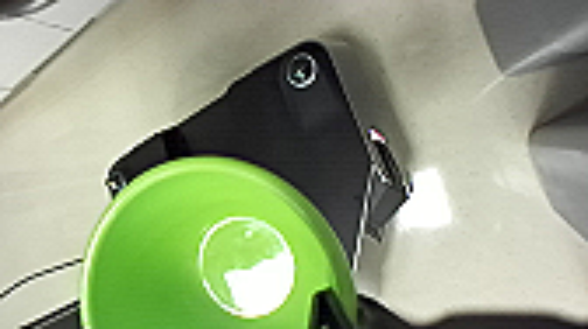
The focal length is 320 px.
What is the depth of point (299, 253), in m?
0.169
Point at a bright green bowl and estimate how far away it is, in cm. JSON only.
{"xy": [215, 253], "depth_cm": 18.3}
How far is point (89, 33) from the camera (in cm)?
116.0
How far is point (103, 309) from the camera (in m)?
0.149
